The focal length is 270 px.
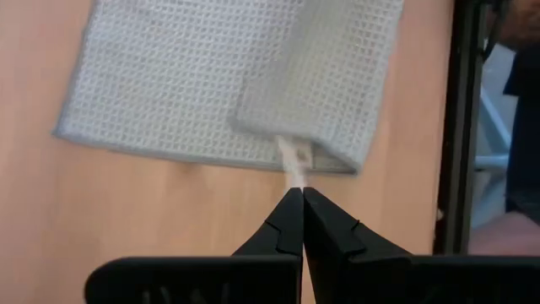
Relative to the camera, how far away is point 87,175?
0.236 meters

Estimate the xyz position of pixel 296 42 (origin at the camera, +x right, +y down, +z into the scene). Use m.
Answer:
(0.022, -0.100, 0.243)

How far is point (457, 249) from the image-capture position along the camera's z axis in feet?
0.747

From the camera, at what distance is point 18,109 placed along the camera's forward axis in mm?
241

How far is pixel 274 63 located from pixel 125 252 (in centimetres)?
20.8

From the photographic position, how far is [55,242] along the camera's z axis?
0.760ft

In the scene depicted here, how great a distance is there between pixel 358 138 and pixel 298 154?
0.174 feet

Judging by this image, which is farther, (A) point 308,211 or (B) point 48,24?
(B) point 48,24

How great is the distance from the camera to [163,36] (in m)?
0.247

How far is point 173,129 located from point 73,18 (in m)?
0.141

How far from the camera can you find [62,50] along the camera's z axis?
24.6 cm

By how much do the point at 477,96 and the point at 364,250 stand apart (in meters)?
0.247

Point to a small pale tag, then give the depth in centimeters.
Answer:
(294, 165), 23.6 centimeters

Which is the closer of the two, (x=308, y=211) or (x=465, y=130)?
(x=308, y=211)

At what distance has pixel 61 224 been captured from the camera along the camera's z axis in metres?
0.233

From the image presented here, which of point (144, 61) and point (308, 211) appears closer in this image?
point (308, 211)

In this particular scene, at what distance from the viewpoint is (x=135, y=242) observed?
0.760 feet

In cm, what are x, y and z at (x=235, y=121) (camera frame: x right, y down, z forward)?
(-3.2, -2.9, 24.0)
